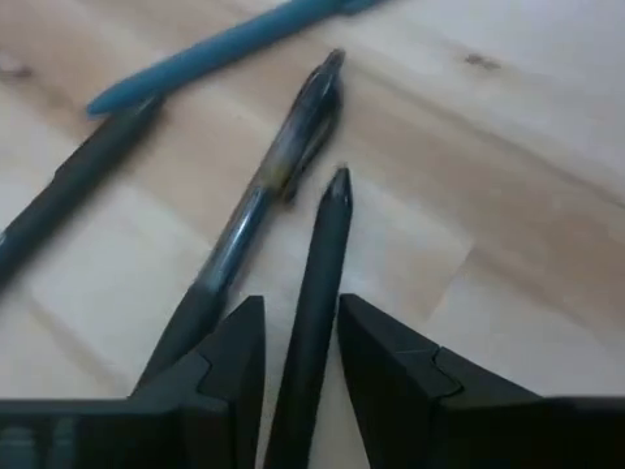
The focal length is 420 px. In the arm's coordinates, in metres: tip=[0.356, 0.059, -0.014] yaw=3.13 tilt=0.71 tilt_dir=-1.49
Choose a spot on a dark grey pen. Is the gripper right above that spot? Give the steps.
Dark grey pen: pixel (26, 248)
Going straight down, the gripper lands at: (303, 307)
Gap right in the image ≈ -0.079 m
Gap up in the image ≈ 0.018 m
Image right, in the arm's axes = (cos(yaw), sin(yaw)) = (cos(3.13), sin(3.13)) = (-1.000, 0.012)
Image up, in the arm's axes = (-sin(yaw), cos(yaw)) = (-0.012, -1.000)
Move = gap right × image right + gap up × image up = -0.079 × (-1.000, 0.012) + 0.018 × (-0.012, -1.000) = (0.079, -0.019) m
Goal = tip + move = (0.356, 0.059) + (0.079, -0.019) = (0.435, 0.040) m
Length of the move = √(0.079² + (-0.019)²) = 0.081 m
Lined up (within 0.02 m)? 0.081 ≥ 0.02, so no
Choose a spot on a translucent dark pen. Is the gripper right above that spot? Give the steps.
Translucent dark pen: pixel (263, 196)
Going straight down, the gripper lands at: (303, 307)
Gap right in the image ≈ -0.010 m
Gap up in the image ≈ 0.033 m
Image right, in the arm's axes = (cos(yaw), sin(yaw)) = (cos(3.13), sin(3.13)) = (-1.000, 0.012)
Image up, in the arm's axes = (-sin(yaw), cos(yaw)) = (-0.012, -1.000)
Move = gap right × image right + gap up × image up = -0.010 × (-1.000, 0.012) + 0.033 × (-0.012, -1.000) = (0.010, -0.033) m
Goal = tip + move = (0.356, 0.059) + (0.010, -0.033) = (0.366, 0.026) m
Length of the move = √(0.010² + (-0.033)²) = 0.034 m
Lined up (within 0.02 m)? 0.034 ≥ 0.02, so no
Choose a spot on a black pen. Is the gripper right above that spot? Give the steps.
Black pen: pixel (319, 254)
Going straight down, the gripper lands at: (303, 307)
Gap right in the image ≈ 0.005 m
Gap up in the image ≈ 0.014 m
Image right, in the arm's axes = (cos(yaw), sin(yaw)) = (cos(3.13), sin(3.13)) = (-1.000, 0.012)
Image up, in the arm's axes = (-sin(yaw), cos(yaw)) = (-0.012, -1.000)
Move = gap right × image right + gap up × image up = 0.005 × (-1.000, 0.012) + 0.014 × (-0.012, -1.000) = (-0.005, -0.014) m
Goal = tip + move = (0.356, 0.059) + (-0.005, -0.014) = (0.351, 0.045) m
Length of the move = √((-0.005)² + (-0.014)²) = 0.015 m
Lined up (within 0.02 m)? 0.015 < 0.02, so yes
